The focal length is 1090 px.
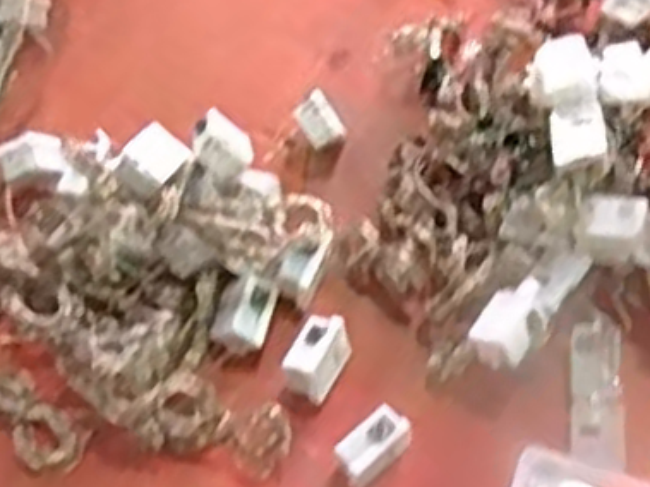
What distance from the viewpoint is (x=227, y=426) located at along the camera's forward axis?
38.5cm

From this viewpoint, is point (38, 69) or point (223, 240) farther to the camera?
point (38, 69)

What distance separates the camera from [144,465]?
39.4cm

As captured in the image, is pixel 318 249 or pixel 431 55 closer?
pixel 318 249

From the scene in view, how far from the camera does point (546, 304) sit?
1.264ft

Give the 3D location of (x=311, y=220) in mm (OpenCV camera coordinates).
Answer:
(-5, -9, 415)

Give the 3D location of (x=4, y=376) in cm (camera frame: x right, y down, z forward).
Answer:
(-11.7, 4.9, 40.9)

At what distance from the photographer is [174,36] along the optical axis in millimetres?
497

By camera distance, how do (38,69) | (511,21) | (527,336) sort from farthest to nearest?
(38,69), (511,21), (527,336)

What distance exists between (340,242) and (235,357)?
0.061 meters

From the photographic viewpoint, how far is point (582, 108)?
0.406 meters

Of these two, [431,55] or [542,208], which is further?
[431,55]

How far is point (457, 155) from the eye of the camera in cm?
43.6

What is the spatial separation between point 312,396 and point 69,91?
185 mm

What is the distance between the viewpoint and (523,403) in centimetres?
39.0

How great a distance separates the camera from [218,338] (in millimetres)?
402

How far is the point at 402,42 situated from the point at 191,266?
13.0 cm

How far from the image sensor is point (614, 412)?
388mm

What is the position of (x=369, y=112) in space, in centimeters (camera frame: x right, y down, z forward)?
(1.9, -5.5, 46.8)

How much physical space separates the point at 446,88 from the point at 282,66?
76mm

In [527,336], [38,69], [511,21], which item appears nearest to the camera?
[527,336]

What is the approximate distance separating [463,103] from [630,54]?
7.2 cm
